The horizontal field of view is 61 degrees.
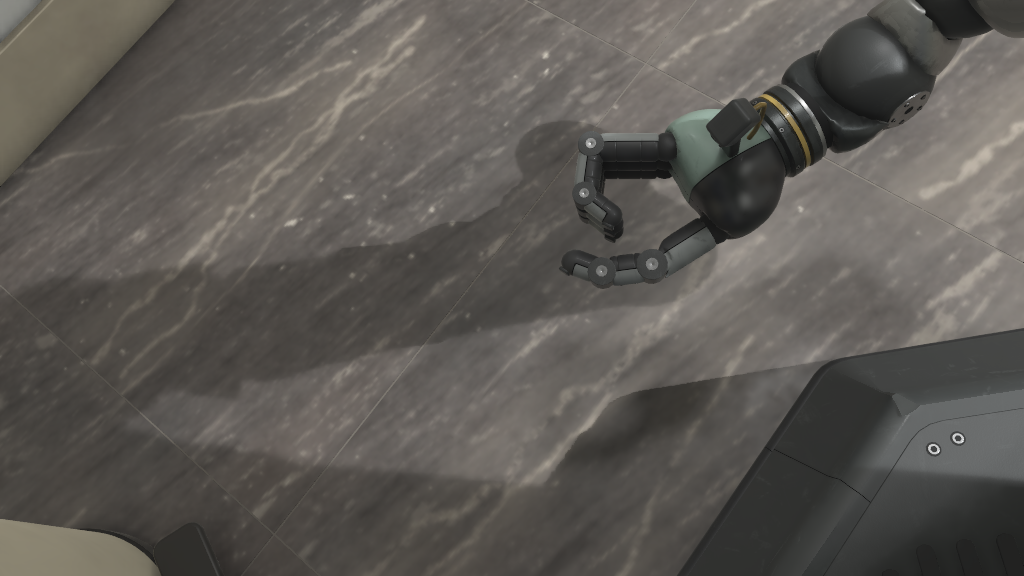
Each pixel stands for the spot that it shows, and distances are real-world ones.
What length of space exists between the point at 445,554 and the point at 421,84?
0.507 m

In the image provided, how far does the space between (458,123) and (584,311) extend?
0.260 meters

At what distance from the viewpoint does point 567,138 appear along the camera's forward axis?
917mm

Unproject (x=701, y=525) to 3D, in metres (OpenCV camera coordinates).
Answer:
(0.166, 0.208, 0.761)

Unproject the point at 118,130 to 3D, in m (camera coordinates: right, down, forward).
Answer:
(-0.464, -0.186, 1.022)

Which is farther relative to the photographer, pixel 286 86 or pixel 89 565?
pixel 286 86

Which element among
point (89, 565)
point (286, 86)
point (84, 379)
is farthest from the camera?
point (286, 86)

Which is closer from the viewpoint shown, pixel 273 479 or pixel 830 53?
pixel 830 53

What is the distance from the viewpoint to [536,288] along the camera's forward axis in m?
0.864

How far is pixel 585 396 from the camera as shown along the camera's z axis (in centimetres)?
81.8

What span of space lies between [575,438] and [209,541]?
34.8 centimetres

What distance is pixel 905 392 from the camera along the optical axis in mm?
536

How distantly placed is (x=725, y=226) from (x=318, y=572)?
19.61 inches

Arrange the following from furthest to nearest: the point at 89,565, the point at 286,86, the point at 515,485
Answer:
the point at 286,86
the point at 515,485
the point at 89,565

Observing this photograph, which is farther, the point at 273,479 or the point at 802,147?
the point at 273,479

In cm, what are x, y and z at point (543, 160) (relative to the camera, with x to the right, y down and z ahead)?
(3.3, -13.4, 91.3)

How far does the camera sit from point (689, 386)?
2.642 feet

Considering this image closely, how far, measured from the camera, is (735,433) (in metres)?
0.784

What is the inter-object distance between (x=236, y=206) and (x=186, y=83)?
188mm

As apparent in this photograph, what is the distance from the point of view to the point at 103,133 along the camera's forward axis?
102.5 centimetres

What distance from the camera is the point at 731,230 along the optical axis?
1.884 feet

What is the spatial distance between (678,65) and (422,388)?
0.435 m

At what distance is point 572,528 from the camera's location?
0.779 meters
